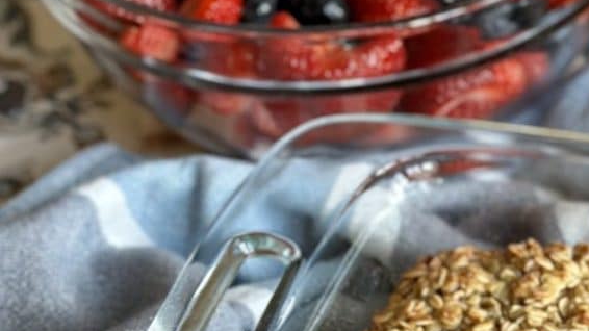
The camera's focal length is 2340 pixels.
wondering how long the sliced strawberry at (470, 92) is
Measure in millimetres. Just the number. 44
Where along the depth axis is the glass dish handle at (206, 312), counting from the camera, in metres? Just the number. 0.692
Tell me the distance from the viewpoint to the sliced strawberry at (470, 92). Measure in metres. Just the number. 0.814
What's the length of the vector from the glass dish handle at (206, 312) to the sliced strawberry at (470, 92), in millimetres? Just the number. 162
